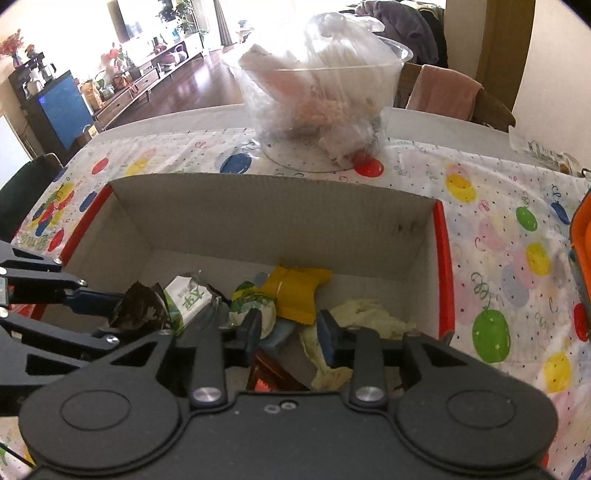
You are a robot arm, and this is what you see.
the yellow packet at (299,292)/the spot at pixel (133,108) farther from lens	the spot at pixel (133,108)
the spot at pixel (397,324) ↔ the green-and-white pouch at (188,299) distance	159 millimetres
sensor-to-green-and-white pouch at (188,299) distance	210 millimetres
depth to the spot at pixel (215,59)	3255 millimetres
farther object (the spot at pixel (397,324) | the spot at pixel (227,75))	the spot at pixel (227,75)
